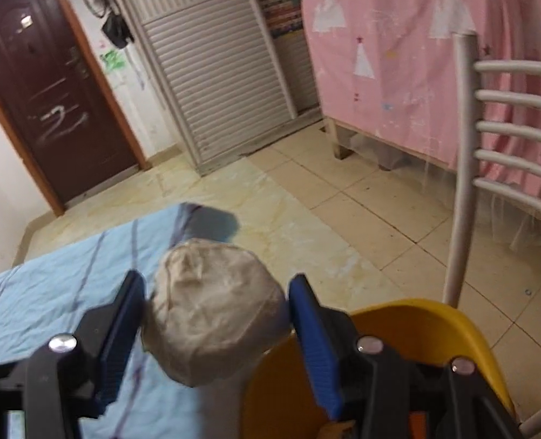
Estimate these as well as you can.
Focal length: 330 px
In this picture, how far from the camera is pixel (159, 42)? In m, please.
1.62 metres or so.

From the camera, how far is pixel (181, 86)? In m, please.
1.79 metres from the camera.

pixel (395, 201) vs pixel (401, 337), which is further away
Pixel (395, 201) sits farther back.

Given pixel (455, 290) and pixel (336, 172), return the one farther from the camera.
Pixel (336, 172), I'd say.

